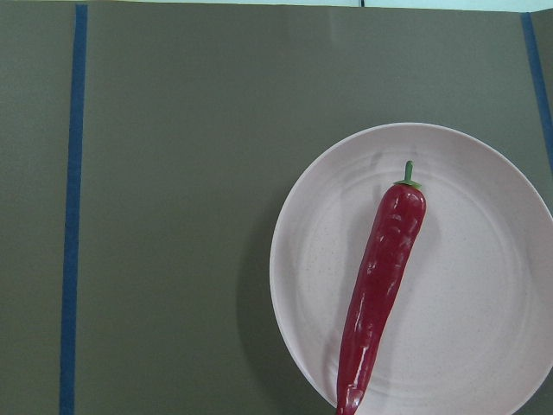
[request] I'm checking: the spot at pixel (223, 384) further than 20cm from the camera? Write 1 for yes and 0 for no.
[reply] 1
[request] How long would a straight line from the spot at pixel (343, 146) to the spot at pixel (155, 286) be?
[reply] approx. 17.6cm
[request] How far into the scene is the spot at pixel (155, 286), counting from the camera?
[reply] approx. 29.7cm
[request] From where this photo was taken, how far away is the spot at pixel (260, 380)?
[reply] approx. 29.3cm
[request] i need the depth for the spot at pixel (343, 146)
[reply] approx. 30.6cm
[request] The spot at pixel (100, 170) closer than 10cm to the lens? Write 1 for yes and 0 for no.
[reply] 0
